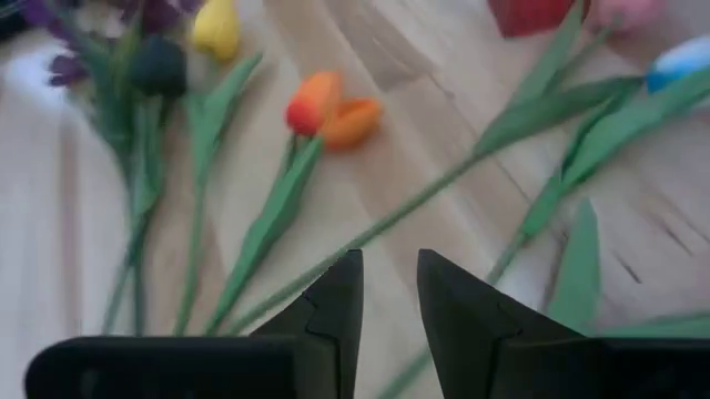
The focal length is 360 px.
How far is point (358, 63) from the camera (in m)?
0.250
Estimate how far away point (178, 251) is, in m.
0.213
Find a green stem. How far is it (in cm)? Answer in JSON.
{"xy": [201, 188], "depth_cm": 22.9}
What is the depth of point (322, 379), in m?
0.046
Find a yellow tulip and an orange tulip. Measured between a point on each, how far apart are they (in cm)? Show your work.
Yellow tulip: at (215, 26), depth ≈ 26.1 cm
Orange tulip: at (314, 103), depth ≈ 20.3 cm
Offset across the image ≈ 10.8 cm
Depth offset = 26.1 - 20.3 = 5.8 cm
Distance = sqrt(offset across the image^2 + depth offset^2) = sqrt(10.8^2 + 5.8^2) = 12.3 cm
